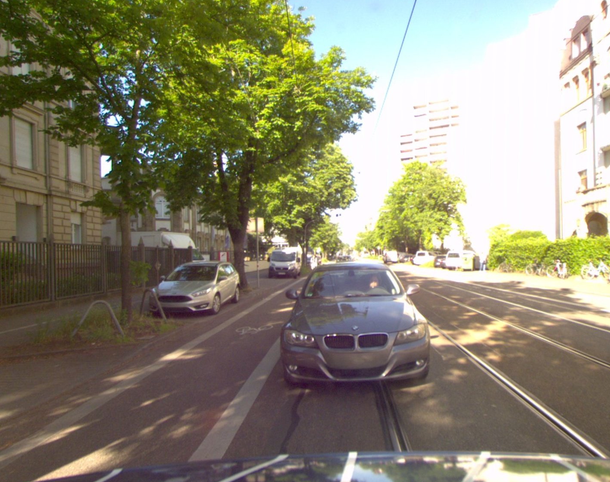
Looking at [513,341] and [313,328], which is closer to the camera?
[313,328]

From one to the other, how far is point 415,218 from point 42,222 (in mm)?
36431

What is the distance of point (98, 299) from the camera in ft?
47.5

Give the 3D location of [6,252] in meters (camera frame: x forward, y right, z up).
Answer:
(11.22, -7.53, -0.33)

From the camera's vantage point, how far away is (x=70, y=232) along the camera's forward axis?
22.4 metres

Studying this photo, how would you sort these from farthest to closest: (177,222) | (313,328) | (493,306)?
(177,222) → (493,306) → (313,328)

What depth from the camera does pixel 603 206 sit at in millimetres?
21249

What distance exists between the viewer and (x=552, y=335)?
7126 mm

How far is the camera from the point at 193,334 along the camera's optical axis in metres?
9.48

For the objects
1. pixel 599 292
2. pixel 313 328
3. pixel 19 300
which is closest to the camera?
pixel 313 328

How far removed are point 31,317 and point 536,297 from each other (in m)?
15.7

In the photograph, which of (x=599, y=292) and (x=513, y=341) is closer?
(x=513, y=341)

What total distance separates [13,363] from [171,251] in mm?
13941

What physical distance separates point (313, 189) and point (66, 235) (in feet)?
59.9

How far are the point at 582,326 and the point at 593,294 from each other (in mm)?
6686

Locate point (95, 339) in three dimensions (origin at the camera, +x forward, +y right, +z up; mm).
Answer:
(7732, -3752, -1825)

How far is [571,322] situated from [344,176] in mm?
34313

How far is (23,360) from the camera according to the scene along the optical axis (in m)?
7.10

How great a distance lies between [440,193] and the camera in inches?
1653

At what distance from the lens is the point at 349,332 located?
436 cm

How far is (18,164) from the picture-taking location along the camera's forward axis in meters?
19.8

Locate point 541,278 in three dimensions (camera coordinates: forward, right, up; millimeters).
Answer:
(20101, 13210, -2054)

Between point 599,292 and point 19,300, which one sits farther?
point 599,292
